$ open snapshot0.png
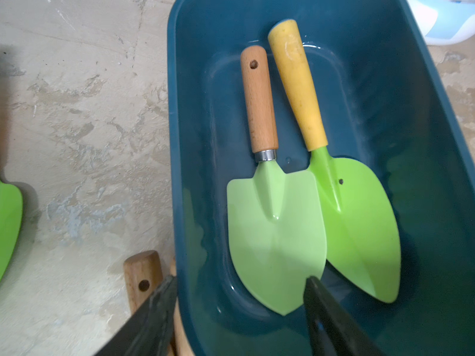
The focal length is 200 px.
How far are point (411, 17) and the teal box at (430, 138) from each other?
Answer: 7.6 centimetres
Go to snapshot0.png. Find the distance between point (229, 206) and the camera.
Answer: 16.2 centimetres
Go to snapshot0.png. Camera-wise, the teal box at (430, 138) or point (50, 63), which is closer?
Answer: The teal box at (430, 138)
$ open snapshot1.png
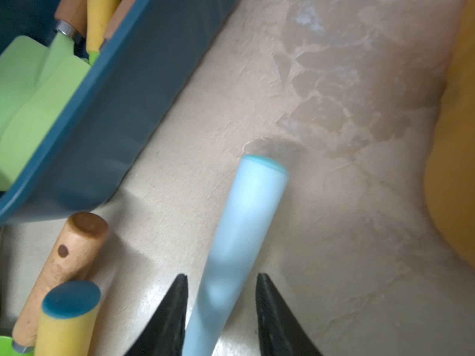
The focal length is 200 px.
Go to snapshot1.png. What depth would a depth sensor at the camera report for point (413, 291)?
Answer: 10.6 centimetres
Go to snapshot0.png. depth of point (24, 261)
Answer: 16.6 centimetres
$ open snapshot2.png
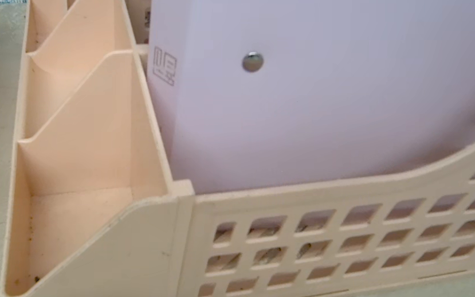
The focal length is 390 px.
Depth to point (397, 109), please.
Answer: 18.5 centimetres
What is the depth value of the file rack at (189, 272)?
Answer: 15.5 centimetres
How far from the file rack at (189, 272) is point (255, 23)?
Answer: 9.3 centimetres
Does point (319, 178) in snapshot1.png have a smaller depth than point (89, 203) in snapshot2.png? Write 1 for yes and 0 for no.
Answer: 1
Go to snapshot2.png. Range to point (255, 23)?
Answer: 14.6 centimetres
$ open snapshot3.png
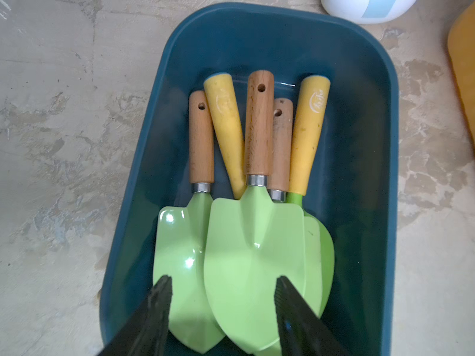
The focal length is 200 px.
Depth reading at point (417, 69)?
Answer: 21.2 centimetres
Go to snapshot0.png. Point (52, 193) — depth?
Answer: 17.7 centimetres
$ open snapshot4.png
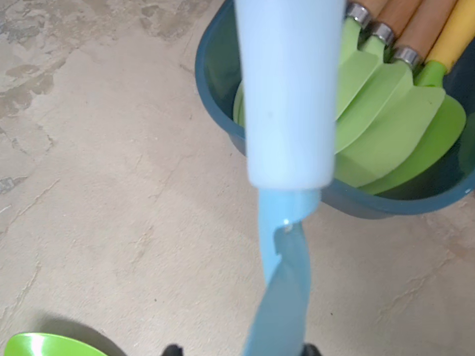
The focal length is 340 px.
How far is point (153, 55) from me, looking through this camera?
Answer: 29.3 centimetres
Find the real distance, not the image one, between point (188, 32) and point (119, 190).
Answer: 14.3 centimetres
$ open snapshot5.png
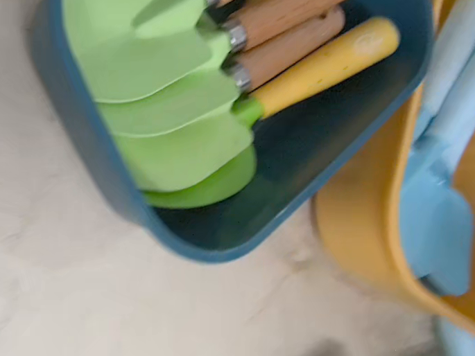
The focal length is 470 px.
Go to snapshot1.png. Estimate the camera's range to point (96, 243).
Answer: 10.7 centimetres
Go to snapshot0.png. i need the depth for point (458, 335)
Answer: 9.7 centimetres
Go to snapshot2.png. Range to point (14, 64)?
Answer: 30.0 centimetres
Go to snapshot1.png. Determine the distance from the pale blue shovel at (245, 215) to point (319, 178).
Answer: 5.2 centimetres
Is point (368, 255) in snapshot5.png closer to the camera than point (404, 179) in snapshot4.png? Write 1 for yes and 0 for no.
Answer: 0
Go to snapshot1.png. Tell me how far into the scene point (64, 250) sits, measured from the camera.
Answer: 10.3 centimetres
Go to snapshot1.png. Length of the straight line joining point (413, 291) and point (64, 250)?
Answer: 18.2 centimetres
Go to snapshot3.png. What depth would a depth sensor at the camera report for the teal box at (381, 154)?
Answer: 13.6 centimetres
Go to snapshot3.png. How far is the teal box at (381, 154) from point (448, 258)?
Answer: 12.5 centimetres
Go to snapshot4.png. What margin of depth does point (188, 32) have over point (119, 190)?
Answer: 4.5 centimetres
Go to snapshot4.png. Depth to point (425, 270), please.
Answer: 21.0 centimetres
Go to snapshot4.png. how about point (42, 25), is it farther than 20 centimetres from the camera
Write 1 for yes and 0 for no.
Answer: 1
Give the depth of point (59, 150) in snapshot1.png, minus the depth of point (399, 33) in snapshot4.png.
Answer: -15.6 centimetres
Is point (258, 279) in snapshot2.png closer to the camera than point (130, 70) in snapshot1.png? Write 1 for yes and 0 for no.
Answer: 0
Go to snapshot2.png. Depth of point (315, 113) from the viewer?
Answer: 17.8 centimetres
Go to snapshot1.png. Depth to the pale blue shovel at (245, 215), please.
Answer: 10.0 centimetres
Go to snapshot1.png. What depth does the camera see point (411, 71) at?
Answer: 12.7 centimetres
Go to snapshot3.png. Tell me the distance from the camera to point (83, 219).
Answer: 18.0 centimetres
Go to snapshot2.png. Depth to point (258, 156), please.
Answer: 18.8 centimetres
